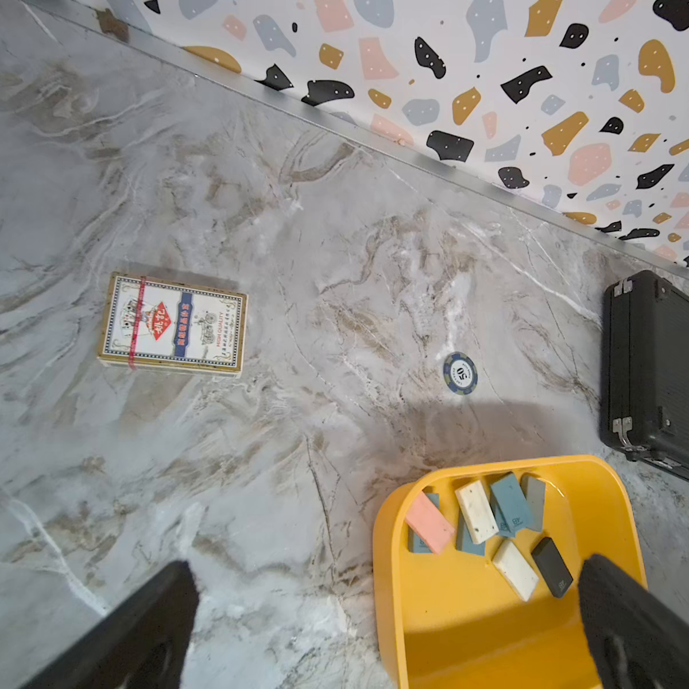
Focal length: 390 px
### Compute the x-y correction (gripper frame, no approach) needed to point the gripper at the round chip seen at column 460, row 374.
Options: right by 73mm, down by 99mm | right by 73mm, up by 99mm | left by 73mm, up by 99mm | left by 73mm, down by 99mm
right by 73mm, down by 99mm

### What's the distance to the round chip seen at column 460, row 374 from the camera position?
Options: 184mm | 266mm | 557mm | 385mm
385mm

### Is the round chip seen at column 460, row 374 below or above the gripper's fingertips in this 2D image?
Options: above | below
above

